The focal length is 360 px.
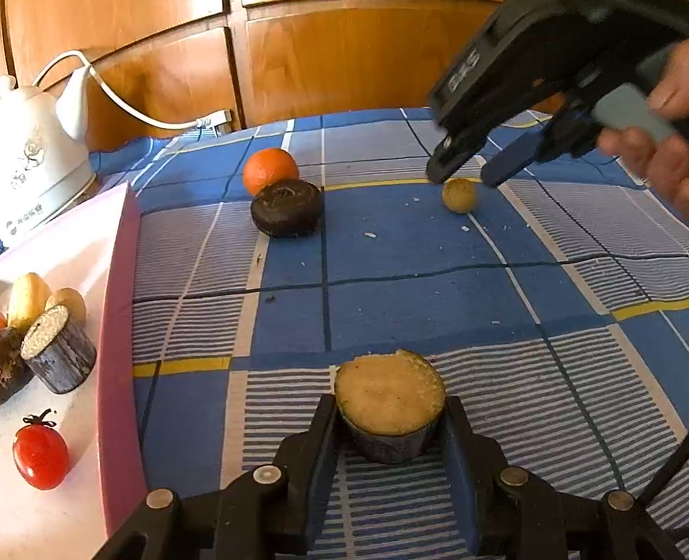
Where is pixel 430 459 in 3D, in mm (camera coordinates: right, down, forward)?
(27, 59, 105)

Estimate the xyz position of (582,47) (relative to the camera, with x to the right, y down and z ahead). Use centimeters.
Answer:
(8.4, -9.0, 9.2)

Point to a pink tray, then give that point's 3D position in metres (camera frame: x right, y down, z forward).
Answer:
(118, 315), at (-0.107, 0.014, 0.146)

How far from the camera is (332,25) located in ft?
1.250

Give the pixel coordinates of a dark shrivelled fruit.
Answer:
[0,370]

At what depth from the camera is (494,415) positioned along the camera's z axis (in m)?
0.115

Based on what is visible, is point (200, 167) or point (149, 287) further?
point (200, 167)

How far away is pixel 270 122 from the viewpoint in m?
0.461

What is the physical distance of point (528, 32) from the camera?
0.094 meters

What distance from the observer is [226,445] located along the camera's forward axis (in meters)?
0.115

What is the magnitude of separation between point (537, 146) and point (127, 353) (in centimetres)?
24.7

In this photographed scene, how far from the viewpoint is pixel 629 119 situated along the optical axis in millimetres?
98

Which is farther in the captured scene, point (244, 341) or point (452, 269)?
point (452, 269)

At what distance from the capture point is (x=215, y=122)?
1.372 ft

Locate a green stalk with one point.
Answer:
(39, 419)

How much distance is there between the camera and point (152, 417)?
0.125 meters

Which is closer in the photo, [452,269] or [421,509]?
[421,509]

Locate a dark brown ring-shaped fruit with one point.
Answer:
(287, 209)

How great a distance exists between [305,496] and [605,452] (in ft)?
0.349

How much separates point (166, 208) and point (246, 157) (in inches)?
4.06

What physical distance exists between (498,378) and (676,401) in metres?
0.088
